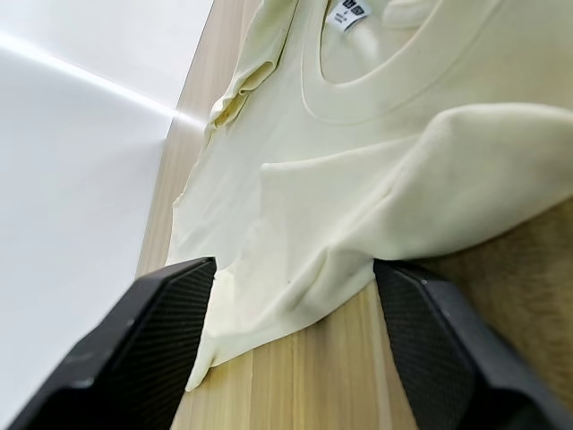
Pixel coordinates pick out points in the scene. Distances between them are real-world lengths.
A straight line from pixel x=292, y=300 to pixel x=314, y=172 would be 0.06 metres long.
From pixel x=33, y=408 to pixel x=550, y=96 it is 0.13 metres.
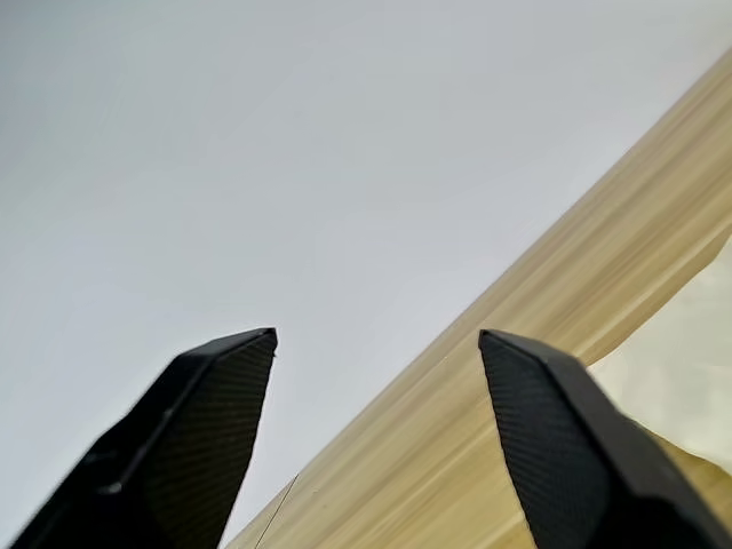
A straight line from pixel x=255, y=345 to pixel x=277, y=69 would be 0.61 metres long.
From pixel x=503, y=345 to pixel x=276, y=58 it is 0.64 metres.
